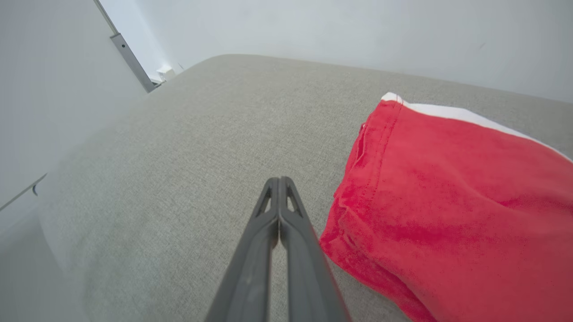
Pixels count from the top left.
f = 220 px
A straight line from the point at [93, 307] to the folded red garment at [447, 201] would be 320 mm long.
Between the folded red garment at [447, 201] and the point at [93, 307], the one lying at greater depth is the point at [93, 307].
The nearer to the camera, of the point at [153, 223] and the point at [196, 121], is the point at [153, 223].
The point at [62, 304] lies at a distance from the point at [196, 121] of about 270 mm.
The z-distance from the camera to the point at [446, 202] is 121 mm.
